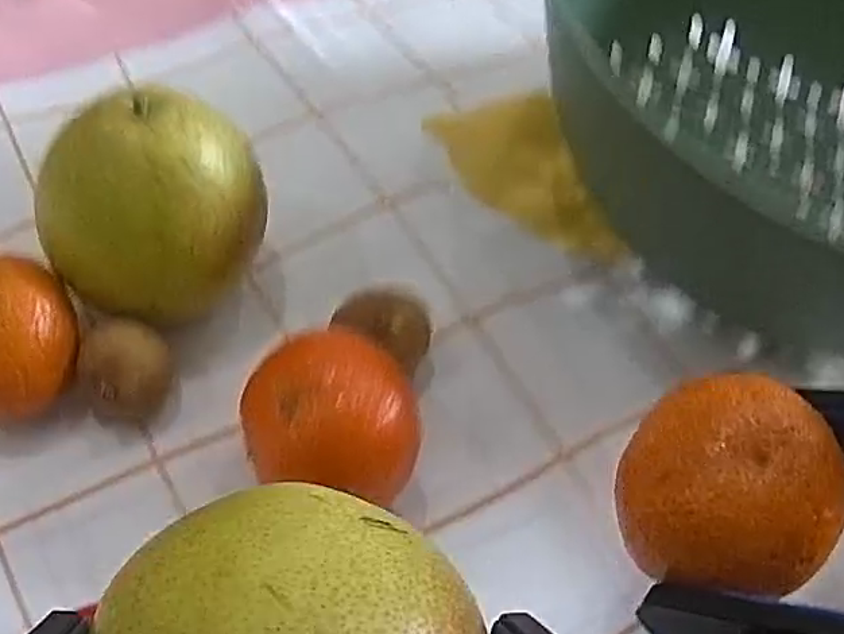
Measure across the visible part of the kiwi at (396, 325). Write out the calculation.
Real size ≈ 2.5 cm
Edge pixels: (350, 296), (429, 347)
Apparent size = √((429 - 350)² + (347 - 296)²) = 94 px
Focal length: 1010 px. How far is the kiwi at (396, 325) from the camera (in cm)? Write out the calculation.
Distance from the camera = focal length · real size / apparent size = 1010 · 2.5 / 94 = 26.9 cm
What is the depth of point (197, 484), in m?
0.265
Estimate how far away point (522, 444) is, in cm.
26.7
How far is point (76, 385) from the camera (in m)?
0.279
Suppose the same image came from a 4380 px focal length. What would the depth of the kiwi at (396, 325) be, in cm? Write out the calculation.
Distance from the camera = focal length · real size / apparent size = 4380 · 2.5 / 94 = 116.5 cm
